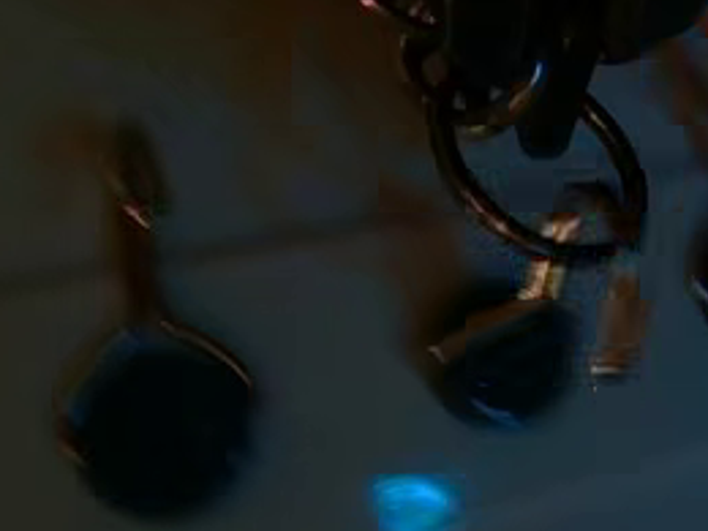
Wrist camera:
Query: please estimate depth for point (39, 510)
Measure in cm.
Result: Approximately 12.5 centimetres.
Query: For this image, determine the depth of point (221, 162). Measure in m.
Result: Approximately 0.135 metres.
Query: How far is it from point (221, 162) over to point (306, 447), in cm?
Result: Approximately 3.6 centimetres.
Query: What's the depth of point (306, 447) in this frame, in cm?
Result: Approximately 13.4 centimetres.
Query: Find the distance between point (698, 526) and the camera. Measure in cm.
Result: Approximately 14.6 centimetres.
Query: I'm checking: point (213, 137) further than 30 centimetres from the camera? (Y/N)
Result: N.
